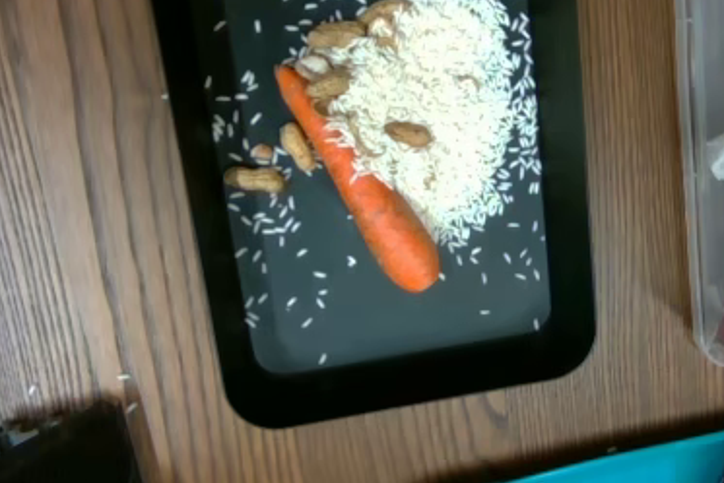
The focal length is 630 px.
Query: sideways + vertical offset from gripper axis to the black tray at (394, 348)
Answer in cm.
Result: 1.9 centimeters left / 14.2 centimeters down
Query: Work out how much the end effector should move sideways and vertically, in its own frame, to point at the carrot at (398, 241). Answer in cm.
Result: 1.5 centimeters left / 7.4 centimeters down
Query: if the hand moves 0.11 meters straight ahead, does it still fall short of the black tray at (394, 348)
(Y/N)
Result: Y
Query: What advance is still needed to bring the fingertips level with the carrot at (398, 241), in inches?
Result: Around 8.0 inches
